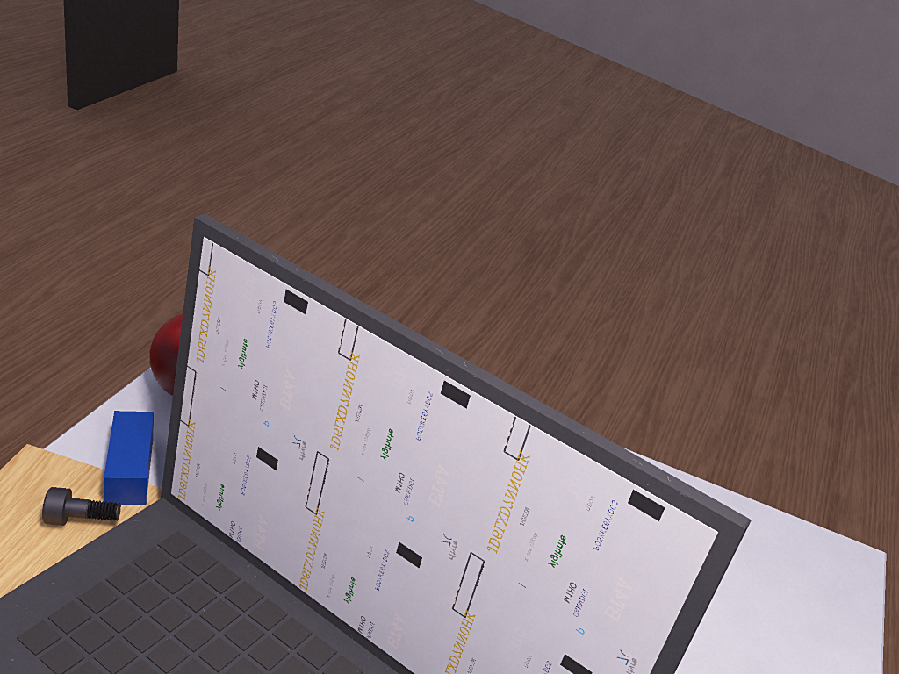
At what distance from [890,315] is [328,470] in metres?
2.23

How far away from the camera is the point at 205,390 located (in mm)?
565

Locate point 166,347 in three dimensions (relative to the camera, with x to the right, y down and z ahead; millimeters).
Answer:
(-199, 7, 684)

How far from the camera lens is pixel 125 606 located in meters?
0.55

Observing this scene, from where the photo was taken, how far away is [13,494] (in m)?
0.62

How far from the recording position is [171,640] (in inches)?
20.99

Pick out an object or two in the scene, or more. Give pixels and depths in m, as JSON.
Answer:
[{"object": "block", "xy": [129, 458], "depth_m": 0.627}]

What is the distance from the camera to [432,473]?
1.590ft

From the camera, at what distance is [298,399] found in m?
0.52

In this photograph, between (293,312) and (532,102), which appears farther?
(532,102)

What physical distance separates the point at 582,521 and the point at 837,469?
61.72 inches

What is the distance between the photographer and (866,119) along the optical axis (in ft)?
10.57

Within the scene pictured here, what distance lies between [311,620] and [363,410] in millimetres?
146

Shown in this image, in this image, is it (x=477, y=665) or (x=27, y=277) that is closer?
(x=477, y=665)

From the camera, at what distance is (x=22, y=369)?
5.448 feet

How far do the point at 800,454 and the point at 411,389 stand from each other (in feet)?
5.13

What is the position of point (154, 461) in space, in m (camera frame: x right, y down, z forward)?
(-0.202, 0.085, 0.664)

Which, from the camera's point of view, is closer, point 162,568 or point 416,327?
point 162,568
